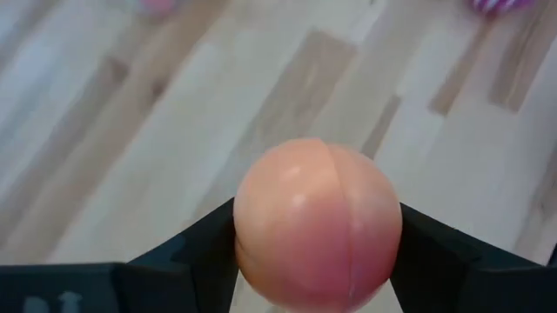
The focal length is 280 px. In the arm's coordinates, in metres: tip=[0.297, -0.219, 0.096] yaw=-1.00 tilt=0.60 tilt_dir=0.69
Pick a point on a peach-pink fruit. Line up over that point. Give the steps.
Peach-pink fruit: at (318, 221)
Spot straight below the gripper: (307, 209)
Gap right in the image: about 0.003 m
Gap up in the image: about -0.005 m
Image right, in the arm's axes = (cos(yaw), sin(yaw)) = (cos(-1.00), sin(-1.00)) = (0.540, -0.841)
Image up, in the arm's axes = (-sin(yaw), cos(yaw)) = (0.841, 0.540)
Move = gap right * image right + gap up * image up = 0.003 * (0.540, -0.841) + (-0.005) * (0.841, 0.540) = (-0.003, -0.005) m
Goal = tip + move = (0.297, -0.219) + (-0.003, -0.005) = (0.294, -0.224) m
Length of the move = sqrt((-0.003)^2 + (-0.005)^2) = 0.006 m
Lined up before the move (within 0.02 m)? 0.006 < 0.02, so yes
